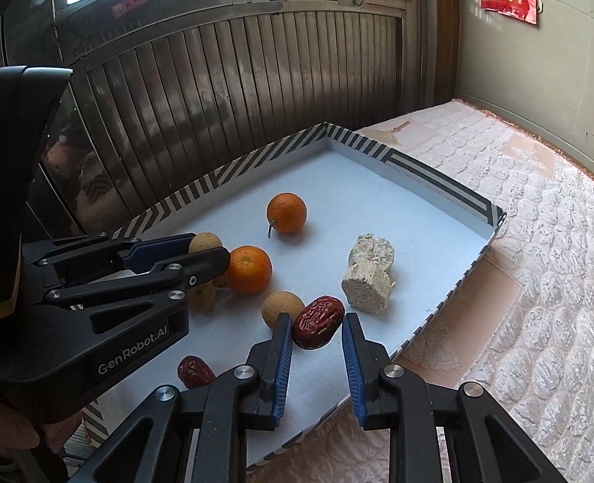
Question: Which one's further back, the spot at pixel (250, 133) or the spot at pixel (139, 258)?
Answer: The spot at pixel (250, 133).

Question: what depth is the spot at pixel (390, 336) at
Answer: Roughly 5.8 inches.

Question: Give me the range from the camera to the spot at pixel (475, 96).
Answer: Roughly 21.1 inches.

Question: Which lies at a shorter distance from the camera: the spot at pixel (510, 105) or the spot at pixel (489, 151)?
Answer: The spot at pixel (489, 151).

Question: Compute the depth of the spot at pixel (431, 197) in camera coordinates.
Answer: Roughly 8.6 inches.

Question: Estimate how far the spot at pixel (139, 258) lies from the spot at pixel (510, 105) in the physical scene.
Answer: Roughly 32.7 inches.

